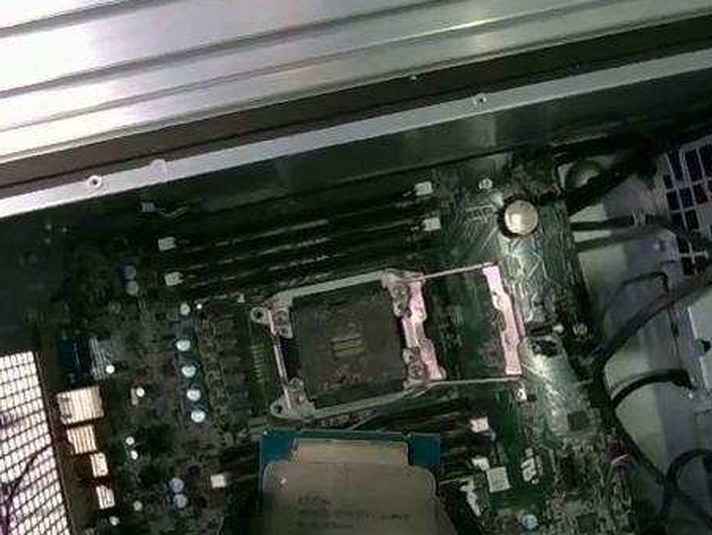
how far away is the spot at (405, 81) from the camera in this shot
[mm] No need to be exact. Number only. 219
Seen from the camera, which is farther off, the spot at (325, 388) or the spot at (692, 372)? spot at (325, 388)
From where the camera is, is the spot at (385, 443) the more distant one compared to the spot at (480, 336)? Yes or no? no
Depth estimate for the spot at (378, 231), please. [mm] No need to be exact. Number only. 367
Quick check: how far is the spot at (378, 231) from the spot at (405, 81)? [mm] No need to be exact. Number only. 155
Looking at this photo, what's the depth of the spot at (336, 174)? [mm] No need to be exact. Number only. 340
